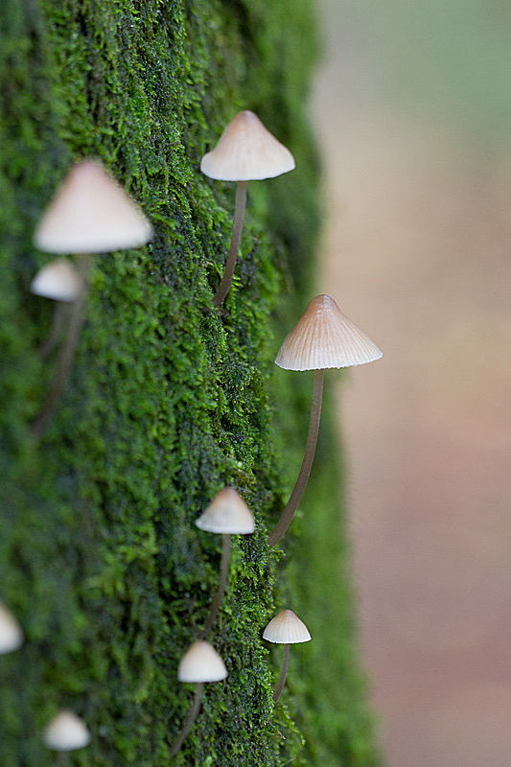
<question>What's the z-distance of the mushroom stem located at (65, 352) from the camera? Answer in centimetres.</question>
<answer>16</answer>
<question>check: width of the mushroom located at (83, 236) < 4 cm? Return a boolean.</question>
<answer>true</answer>
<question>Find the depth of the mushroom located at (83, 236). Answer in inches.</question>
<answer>6</answer>
